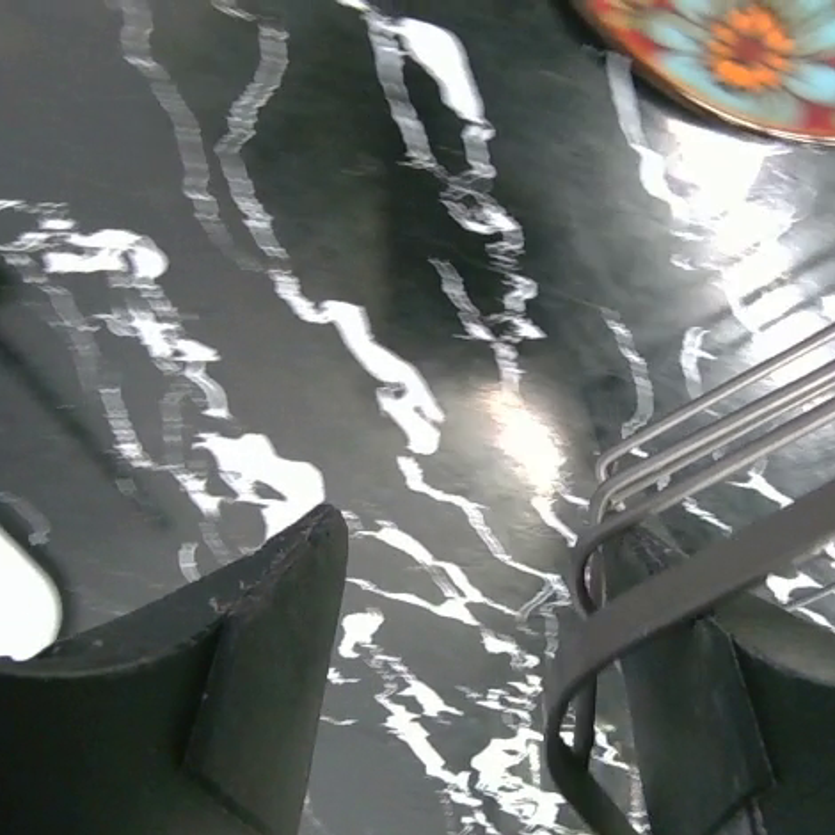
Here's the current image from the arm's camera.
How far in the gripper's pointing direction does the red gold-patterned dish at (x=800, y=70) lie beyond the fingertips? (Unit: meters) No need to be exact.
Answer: roughly 0.08m
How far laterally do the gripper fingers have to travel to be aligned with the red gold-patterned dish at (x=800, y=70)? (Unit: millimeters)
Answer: 73mm right
